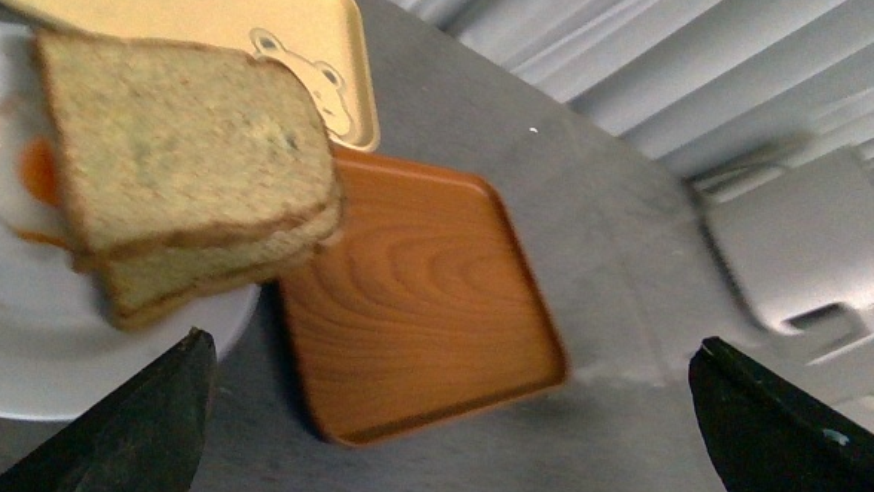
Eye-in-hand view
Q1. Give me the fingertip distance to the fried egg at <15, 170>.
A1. 0.250 metres.

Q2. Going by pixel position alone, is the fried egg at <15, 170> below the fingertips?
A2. No.

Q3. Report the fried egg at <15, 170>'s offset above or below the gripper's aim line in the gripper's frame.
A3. 0.041 metres down.

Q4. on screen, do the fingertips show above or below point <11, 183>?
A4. Below.

